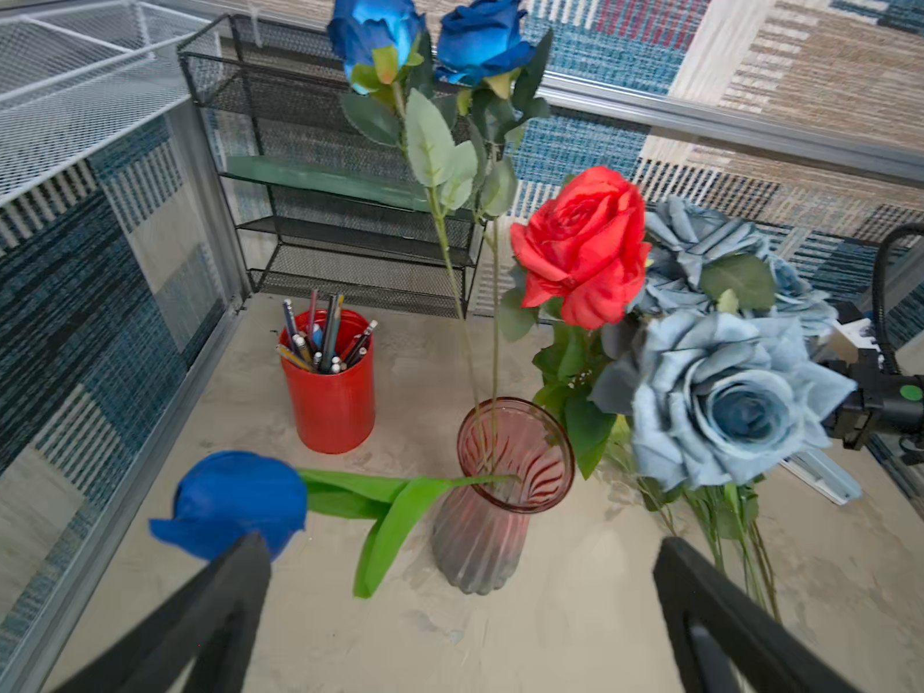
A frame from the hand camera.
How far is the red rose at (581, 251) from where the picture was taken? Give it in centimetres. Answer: 22.4 centimetres.
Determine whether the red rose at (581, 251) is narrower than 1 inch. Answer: Nope
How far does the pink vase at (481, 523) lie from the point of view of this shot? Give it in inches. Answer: Close to 13.2 inches.
